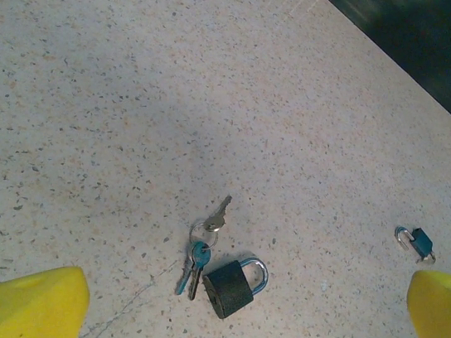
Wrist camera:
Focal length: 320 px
If someone said the small teal padlock at x=416, y=242 is to the right of the black padlock at x=230, y=287 in this photo, would they be right?
A: yes B: no

A: yes

If the black padlock at x=230, y=287 and the small teal padlock at x=416, y=242 were lined up directly in front of the lens without changing how far each is from it, which would stay fully visible, the black padlock at x=230, y=287 or the small teal padlock at x=416, y=242?
A: the black padlock B: the small teal padlock

A: the black padlock

Suppose the small teal padlock at x=416, y=242 and the black padlock at x=230, y=287 swapped positions. From the camera's view, which side of the black padlock at x=230, y=287 would the small teal padlock at x=416, y=242 sit on, left or right?
A: right B: left

B: left

Which fits the blank to make this false, farther from or closer to: 'the small teal padlock at x=416, y=242 is ___ the camera than the black padlock at x=230, y=287'?
A: closer to B: farther from

A: closer to

